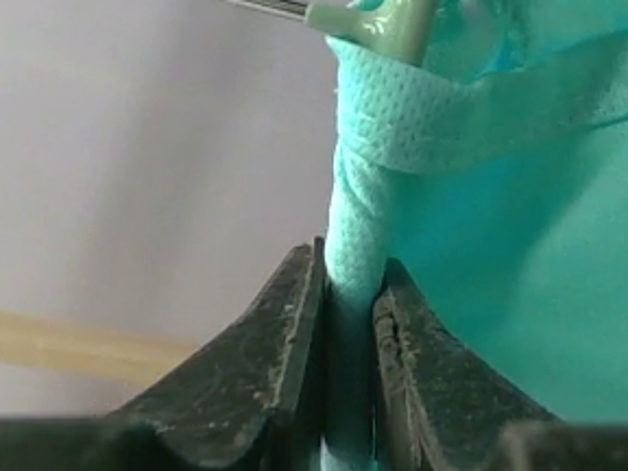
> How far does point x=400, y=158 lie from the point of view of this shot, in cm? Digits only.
12.2
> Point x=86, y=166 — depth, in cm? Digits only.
56.6
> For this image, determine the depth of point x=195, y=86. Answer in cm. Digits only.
55.1
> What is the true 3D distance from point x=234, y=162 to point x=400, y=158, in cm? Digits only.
46.0
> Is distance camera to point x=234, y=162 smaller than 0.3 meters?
no
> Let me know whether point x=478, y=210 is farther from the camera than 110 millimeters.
yes
